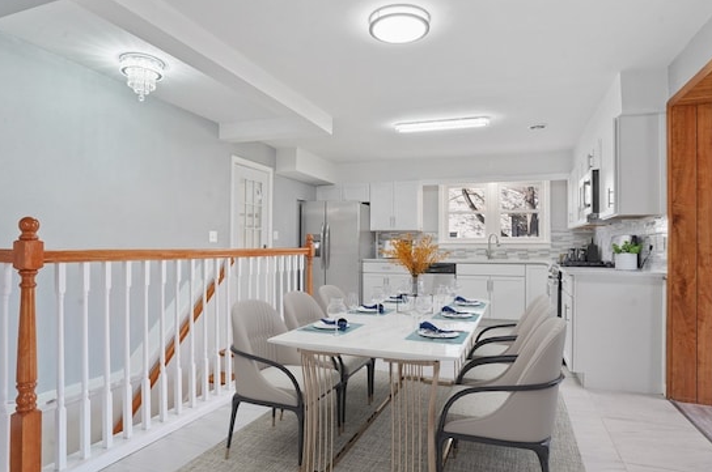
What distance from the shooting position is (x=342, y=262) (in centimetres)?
670

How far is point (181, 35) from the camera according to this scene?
2.65 meters

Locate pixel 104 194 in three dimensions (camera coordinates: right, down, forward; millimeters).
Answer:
(-2127, -352, 3660)

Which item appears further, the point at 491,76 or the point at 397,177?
the point at 397,177

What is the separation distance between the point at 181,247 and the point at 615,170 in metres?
4.08

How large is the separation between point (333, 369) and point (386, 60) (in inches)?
88.6

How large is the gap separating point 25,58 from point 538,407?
12.8 feet

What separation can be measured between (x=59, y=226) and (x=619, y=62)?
14.5 feet

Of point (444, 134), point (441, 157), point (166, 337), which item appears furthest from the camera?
point (441, 157)

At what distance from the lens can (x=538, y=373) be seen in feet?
5.70

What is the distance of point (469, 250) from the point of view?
22.4 ft

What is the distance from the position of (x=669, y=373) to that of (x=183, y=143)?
480 cm

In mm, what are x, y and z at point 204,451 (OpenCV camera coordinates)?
(-850, 1217, 2424)

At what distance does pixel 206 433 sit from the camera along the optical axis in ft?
8.77

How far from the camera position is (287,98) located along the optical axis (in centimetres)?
381

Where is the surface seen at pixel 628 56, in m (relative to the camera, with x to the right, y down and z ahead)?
(1.99, -1.30, 3.12)

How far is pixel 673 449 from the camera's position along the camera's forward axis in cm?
245

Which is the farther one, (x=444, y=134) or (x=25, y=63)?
(x=444, y=134)

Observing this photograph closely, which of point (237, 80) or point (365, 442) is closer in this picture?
point (365, 442)

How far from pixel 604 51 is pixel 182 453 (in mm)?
3775

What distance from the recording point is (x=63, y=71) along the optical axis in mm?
3343

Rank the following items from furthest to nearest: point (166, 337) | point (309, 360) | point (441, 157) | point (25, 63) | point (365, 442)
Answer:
point (441, 157)
point (166, 337)
point (25, 63)
point (365, 442)
point (309, 360)

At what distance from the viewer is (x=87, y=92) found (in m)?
3.53
